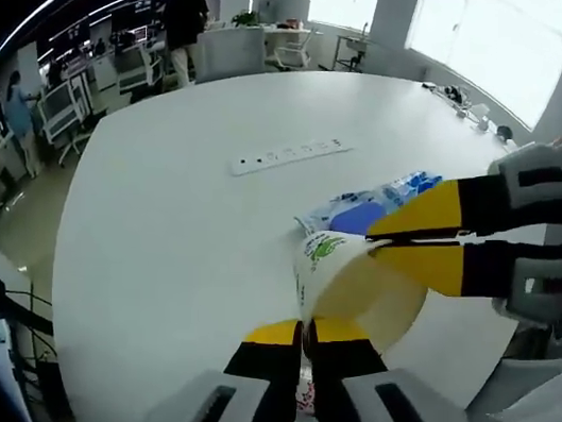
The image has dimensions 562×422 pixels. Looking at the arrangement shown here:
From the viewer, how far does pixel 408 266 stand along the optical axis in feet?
0.27

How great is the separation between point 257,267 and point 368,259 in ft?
0.76

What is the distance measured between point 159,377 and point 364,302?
0.28 metres

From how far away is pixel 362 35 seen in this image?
7.477 ft

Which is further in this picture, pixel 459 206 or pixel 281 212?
pixel 281 212

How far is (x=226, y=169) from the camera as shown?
434mm

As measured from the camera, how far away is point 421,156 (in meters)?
0.52

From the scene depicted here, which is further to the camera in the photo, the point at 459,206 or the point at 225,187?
the point at 225,187

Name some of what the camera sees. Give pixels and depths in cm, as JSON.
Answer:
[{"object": "blue wrapper", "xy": [368, 206], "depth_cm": 37.2}, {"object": "paper cup", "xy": [354, 286], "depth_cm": 9.5}, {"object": "white worktop", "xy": [171, 233], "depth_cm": 33.7}]

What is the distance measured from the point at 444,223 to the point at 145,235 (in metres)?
0.40

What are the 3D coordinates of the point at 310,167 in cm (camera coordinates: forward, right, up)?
(44.8, 6.0, 8.9)

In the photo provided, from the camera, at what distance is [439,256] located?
0.07m

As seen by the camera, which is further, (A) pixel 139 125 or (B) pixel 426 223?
(A) pixel 139 125

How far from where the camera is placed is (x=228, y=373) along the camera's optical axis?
59 millimetres

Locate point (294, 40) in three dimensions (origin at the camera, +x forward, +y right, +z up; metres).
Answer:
(2.583, 0.121, 2.483)

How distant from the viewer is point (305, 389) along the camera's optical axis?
16.6 cm

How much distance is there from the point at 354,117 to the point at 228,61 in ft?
3.57

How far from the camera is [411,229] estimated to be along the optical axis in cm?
8.4
